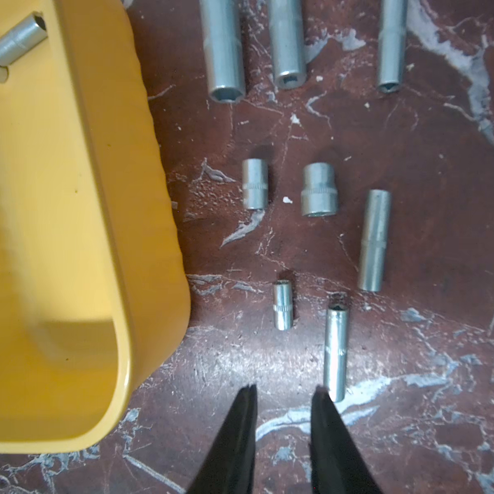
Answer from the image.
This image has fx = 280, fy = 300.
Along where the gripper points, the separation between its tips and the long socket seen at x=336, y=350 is 0.045 meters.
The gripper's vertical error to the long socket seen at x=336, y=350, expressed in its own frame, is 0.024 meters down.
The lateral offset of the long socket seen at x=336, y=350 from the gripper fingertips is 0.028 meters to the right.
